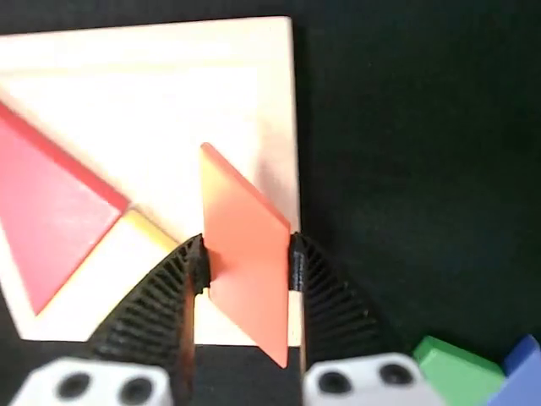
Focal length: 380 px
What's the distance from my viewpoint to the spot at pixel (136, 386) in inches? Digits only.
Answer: 2.9
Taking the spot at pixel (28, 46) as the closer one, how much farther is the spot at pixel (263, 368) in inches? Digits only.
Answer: 2.0
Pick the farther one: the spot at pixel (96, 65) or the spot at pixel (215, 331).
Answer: spot at pixel (215, 331)
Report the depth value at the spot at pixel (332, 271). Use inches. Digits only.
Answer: 4.3
